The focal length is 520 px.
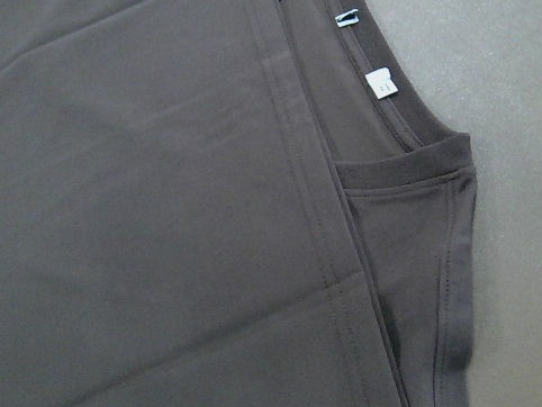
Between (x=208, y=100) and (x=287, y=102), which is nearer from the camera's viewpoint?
(x=287, y=102)

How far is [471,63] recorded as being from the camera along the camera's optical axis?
11.03 inches

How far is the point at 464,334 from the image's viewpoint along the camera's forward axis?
0.23 meters

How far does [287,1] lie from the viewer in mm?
345

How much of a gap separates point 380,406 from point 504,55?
0.19 m

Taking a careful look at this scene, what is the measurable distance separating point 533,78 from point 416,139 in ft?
0.22

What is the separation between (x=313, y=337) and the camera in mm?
254

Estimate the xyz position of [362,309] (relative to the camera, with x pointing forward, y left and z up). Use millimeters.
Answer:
(251, -45, -52)

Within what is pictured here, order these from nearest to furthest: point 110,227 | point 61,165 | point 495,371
point 495,371 < point 110,227 < point 61,165

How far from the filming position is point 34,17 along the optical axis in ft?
1.43

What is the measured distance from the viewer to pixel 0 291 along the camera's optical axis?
1.109 feet

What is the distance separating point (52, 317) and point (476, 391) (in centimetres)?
23.9

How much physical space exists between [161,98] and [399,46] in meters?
0.16

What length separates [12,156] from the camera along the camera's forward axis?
0.38m

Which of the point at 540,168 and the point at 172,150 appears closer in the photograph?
the point at 540,168

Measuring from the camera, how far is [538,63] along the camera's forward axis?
26.6 cm

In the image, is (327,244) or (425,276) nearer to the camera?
(425,276)

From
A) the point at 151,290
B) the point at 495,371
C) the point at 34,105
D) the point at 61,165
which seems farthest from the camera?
the point at 34,105

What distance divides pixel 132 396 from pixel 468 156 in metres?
0.21

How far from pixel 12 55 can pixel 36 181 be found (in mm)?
128

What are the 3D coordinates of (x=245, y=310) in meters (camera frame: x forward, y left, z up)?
(0.272, 0.013, -0.056)

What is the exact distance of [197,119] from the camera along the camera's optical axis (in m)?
0.33

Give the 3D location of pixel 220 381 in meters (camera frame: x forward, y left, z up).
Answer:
(0.263, 0.025, -0.090)
